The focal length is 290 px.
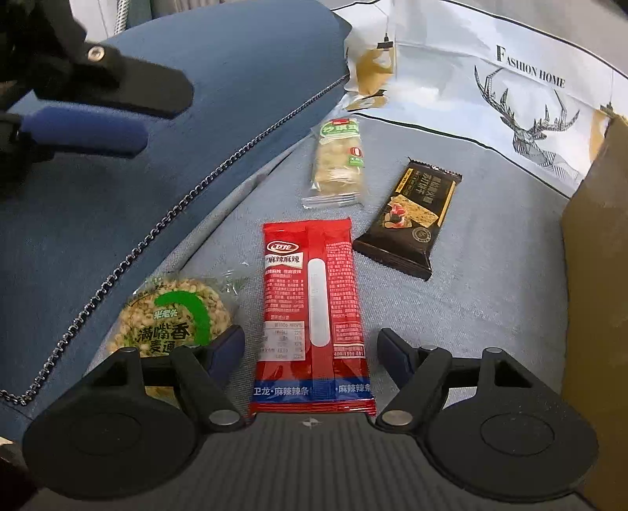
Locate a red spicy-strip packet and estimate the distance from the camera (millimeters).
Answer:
(314,311), 161 millimeters

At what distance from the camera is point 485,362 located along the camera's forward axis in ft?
0.25

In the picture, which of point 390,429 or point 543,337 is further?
point 543,337

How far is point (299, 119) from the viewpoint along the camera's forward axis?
294mm

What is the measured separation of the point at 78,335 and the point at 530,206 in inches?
14.57

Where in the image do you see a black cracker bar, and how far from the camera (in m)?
(412, 224), 0.192 m

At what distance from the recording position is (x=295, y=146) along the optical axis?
0.981 feet

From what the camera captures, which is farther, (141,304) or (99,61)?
(141,304)

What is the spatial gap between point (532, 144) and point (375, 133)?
9.01 inches

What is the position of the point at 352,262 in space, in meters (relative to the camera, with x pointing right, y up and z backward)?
(0.027, 0.001, -0.187)

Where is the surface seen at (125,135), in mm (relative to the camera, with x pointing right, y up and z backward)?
(-76, 53, -95)

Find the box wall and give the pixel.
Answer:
(597, 275)

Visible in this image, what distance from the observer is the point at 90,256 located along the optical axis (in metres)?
0.13

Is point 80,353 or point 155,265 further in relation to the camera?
point 155,265

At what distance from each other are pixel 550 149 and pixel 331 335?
388 mm

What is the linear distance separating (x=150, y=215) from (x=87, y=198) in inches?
1.97

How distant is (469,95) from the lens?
0.34 meters

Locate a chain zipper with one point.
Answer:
[157,232]

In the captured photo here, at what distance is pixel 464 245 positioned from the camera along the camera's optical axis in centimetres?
19.7

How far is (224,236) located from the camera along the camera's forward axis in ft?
0.72

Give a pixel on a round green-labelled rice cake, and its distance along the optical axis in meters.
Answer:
(173, 318), 0.145 meters

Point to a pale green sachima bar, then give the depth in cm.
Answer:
(340, 163), 22.0 cm

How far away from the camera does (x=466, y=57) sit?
0.995 ft
